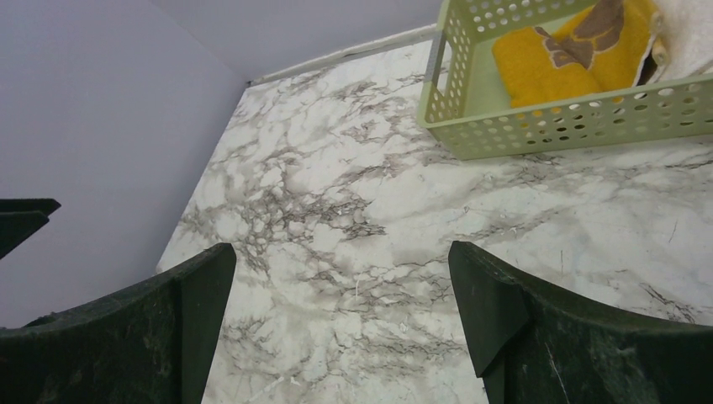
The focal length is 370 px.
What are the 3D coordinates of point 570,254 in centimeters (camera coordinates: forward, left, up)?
(32.4, -18.9, -4.5)

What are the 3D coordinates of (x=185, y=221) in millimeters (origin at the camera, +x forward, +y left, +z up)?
(777, 372, -37)

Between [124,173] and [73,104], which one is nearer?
[73,104]

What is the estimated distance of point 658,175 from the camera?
1.020 ft

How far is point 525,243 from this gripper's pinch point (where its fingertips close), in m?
0.262

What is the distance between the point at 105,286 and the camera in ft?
2.407

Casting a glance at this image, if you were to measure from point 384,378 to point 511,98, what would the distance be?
0.325 metres

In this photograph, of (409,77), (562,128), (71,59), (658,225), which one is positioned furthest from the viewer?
(71,59)

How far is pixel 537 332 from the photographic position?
0.079m

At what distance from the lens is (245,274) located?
0.578 meters

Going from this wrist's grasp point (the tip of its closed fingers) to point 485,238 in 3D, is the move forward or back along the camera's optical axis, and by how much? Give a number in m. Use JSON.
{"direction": "forward", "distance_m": 0.227}

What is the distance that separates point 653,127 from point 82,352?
0.399 meters

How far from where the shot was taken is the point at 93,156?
70.9 cm

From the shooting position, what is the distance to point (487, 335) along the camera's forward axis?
109mm

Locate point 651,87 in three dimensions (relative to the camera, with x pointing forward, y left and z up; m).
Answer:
(0.267, -0.216, 0.087)

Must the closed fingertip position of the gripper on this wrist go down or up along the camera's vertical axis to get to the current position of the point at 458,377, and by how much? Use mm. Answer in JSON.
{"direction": "down", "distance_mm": 140}

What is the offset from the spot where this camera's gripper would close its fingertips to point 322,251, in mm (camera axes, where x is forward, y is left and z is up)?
(355, 44, -46)

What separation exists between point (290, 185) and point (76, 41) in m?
0.506

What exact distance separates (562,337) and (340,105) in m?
0.602

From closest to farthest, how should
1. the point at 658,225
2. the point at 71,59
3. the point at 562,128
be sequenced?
1. the point at 658,225
2. the point at 562,128
3. the point at 71,59

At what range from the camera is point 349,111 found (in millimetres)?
610

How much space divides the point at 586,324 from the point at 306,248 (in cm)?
47.7

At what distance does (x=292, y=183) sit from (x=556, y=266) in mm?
419

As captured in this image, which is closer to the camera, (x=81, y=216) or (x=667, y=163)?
(x=667, y=163)

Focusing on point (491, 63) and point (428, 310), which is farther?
point (491, 63)

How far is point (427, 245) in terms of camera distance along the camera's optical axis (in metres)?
0.413

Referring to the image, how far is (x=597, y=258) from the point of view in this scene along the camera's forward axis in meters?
0.310
